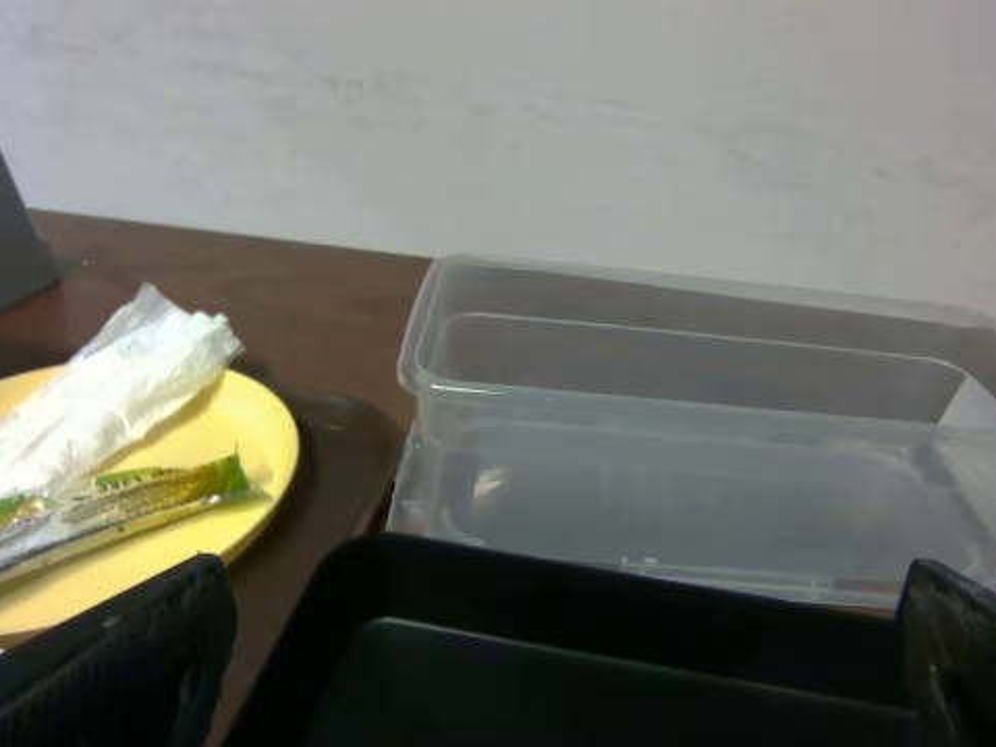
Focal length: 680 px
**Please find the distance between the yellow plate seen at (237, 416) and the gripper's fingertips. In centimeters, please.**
~31.9 cm

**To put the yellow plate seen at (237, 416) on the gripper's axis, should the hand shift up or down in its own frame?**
down

